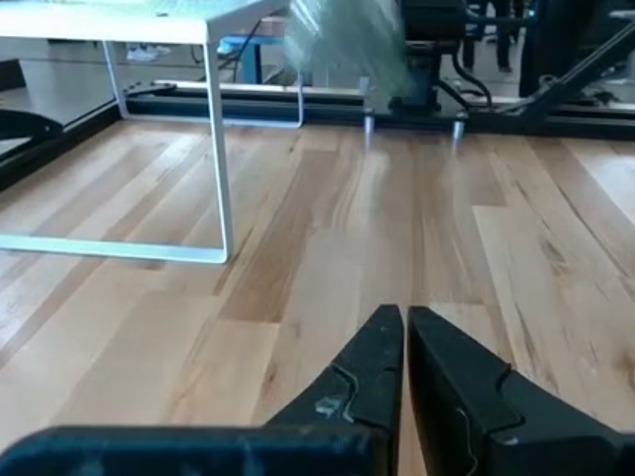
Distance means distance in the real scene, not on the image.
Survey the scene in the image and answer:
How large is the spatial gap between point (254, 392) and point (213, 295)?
89mm

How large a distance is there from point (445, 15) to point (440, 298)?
366mm

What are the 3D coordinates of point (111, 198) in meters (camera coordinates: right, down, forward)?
(-0.178, -0.034, 0.441)

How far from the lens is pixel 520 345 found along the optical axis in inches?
10.67

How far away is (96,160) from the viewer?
518 mm

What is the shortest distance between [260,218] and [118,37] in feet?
0.552

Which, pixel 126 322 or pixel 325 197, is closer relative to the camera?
pixel 126 322

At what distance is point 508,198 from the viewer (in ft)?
1.438

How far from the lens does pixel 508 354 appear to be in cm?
26.5

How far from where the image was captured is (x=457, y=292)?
0.315m

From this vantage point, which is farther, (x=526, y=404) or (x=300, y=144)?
(x=300, y=144)

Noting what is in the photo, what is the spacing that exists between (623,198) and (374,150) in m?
0.255

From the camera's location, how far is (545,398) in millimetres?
63

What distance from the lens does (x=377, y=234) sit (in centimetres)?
38.2

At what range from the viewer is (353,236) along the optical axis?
1.247ft

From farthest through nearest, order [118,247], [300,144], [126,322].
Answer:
[300,144] > [118,247] > [126,322]

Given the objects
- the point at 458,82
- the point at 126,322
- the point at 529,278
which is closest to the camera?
the point at 126,322

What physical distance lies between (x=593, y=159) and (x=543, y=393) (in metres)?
0.545

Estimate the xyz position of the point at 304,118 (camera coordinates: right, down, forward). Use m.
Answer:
(-0.015, -0.149, 0.622)

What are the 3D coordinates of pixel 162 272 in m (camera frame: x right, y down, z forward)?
(-0.104, 0.024, 0.342)

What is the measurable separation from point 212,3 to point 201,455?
0.356 metres

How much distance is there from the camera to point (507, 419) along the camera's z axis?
5.8 centimetres

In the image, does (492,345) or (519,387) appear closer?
(519,387)
